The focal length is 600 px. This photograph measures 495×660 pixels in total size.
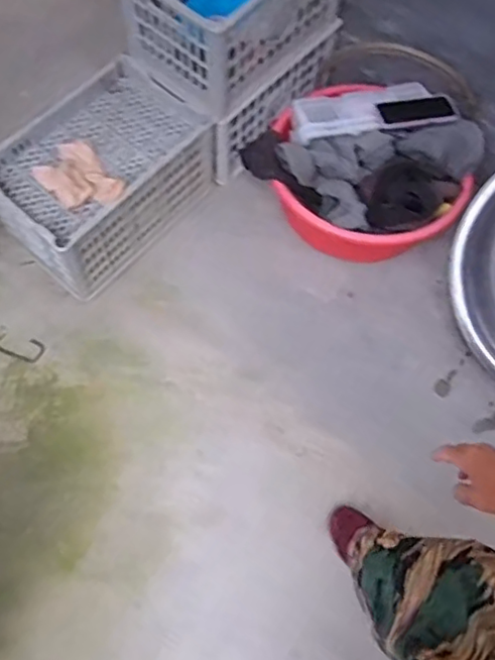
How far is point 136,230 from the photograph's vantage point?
1301 mm

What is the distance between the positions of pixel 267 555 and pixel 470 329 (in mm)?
607

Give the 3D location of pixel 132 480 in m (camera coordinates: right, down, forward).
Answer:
(-0.232, 0.300, 1.228)

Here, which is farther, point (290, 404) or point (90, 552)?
point (290, 404)

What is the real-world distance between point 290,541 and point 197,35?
97.0 centimetres

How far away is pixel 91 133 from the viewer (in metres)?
1.271

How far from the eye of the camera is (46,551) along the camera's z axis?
1.157m

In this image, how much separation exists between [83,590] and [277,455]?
1.445 ft

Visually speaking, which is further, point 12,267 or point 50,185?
point 12,267

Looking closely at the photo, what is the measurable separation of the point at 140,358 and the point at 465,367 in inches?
27.74

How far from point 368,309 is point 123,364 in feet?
1.841

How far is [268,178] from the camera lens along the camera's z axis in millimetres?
1293

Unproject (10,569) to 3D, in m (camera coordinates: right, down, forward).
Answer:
(-0.440, 0.440, 1.138)

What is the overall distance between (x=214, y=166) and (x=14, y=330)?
1.949 ft

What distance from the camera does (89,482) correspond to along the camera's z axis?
121.3cm

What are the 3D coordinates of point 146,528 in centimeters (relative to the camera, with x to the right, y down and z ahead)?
(-19.8, 38.3, 120.3)

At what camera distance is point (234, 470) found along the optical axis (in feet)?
3.942

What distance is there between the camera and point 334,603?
3.742 ft

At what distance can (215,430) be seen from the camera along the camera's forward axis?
1269 mm

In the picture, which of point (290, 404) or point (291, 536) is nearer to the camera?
point (291, 536)

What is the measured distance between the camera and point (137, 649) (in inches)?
43.19
